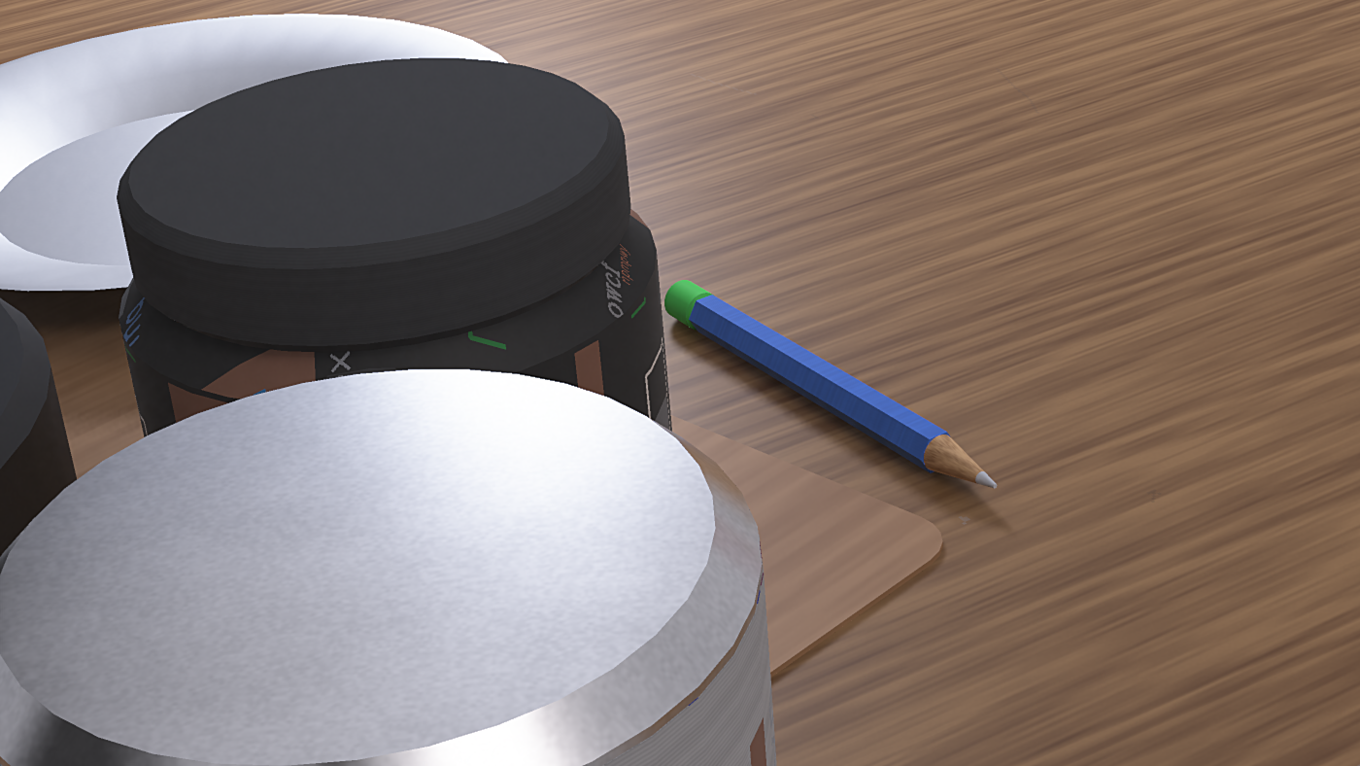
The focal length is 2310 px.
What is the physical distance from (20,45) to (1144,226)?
343 mm

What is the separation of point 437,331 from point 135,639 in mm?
103

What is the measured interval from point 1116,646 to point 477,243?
0.14 meters

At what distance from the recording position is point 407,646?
19.7 centimetres

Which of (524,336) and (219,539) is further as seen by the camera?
(524,336)

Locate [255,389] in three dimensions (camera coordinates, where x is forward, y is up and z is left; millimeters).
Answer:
(301, -1, 55)

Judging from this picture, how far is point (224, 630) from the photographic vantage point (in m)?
0.20

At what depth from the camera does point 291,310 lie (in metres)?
0.30

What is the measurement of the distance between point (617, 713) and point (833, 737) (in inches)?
6.86

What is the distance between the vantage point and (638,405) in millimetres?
324

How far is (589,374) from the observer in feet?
1.02

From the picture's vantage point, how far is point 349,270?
0.958 feet

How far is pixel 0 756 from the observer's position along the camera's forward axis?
19.4 centimetres

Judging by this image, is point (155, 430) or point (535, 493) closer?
point (535, 493)

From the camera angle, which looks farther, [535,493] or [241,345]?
[241,345]

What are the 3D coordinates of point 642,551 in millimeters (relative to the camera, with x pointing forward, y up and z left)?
(207, -15, 3)

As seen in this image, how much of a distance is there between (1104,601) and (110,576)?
0.22m

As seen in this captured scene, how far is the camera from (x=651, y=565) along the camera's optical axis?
205 mm

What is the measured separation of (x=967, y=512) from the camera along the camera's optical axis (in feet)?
1.36

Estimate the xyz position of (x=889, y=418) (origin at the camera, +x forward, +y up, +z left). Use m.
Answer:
(0.431, -0.007, -0.039)
